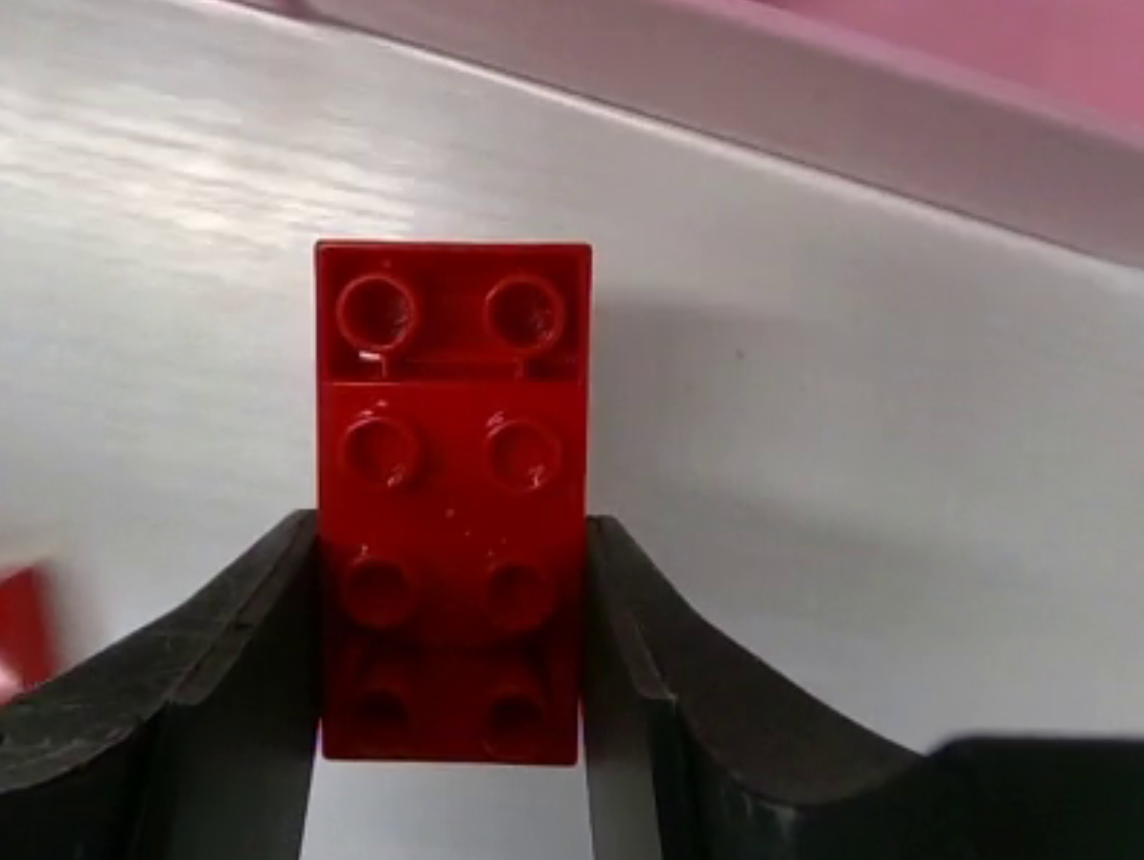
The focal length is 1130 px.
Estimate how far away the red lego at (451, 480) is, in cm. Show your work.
True size: about 5.9 cm
Edge pixels: (448, 756), (454, 244)
Apparent size = sqrt((454 - 448)^2 + (756 - 244)^2) = 512 px
Depth = focal length * true size / apparent size = 1130 * 5.9 / 512 = 13.0 cm
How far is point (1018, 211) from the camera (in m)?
0.174
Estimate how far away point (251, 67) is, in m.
0.193
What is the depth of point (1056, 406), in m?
0.193
